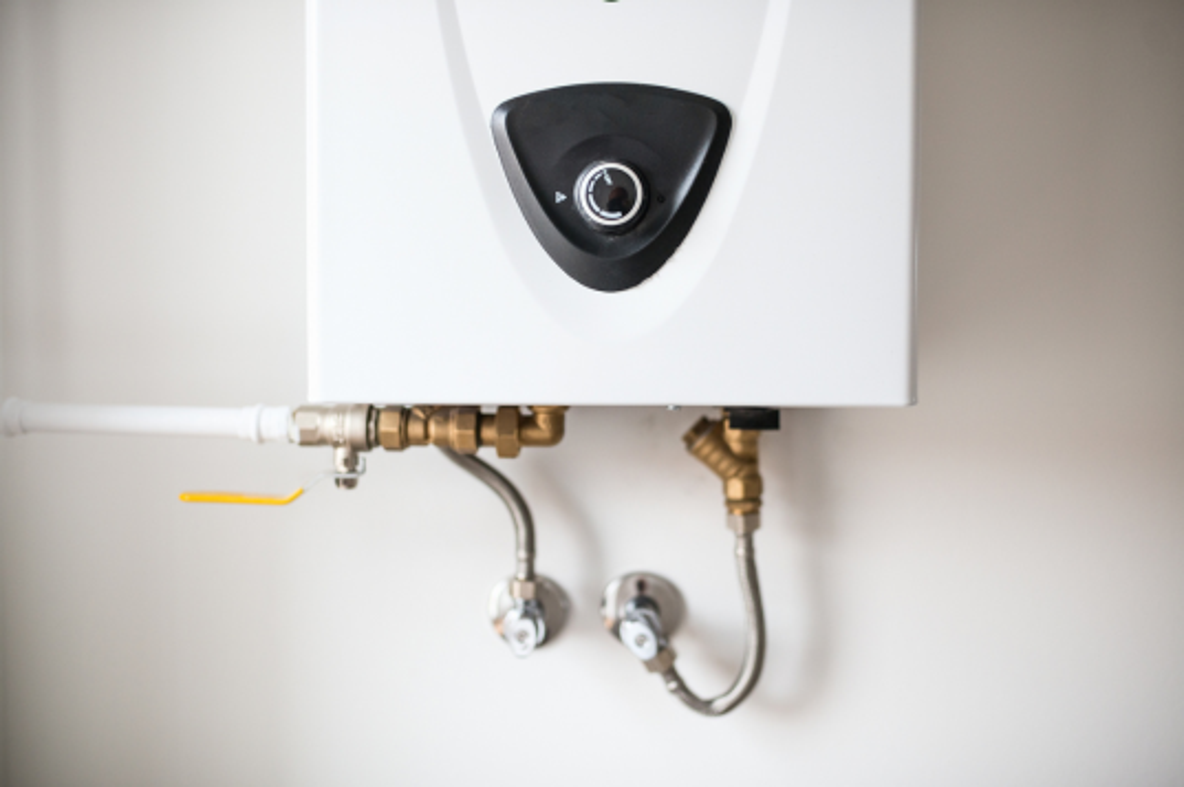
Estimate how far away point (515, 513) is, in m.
0.61
